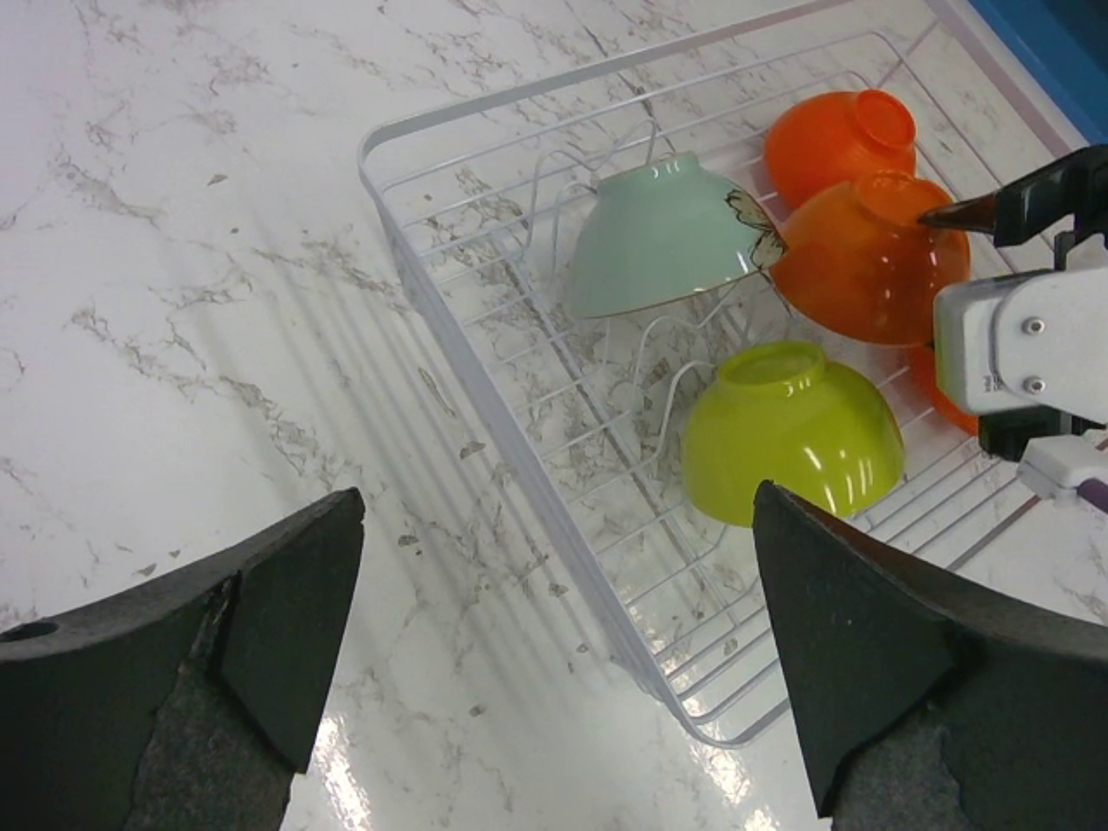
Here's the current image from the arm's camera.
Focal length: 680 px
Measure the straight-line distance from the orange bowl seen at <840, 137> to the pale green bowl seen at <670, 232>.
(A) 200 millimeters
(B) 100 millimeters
(A)
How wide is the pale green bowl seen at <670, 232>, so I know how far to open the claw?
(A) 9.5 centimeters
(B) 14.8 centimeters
(A)
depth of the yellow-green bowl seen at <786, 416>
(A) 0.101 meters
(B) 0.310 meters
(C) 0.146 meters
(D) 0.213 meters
(B)
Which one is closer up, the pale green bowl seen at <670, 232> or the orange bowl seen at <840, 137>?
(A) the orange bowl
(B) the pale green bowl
(B)
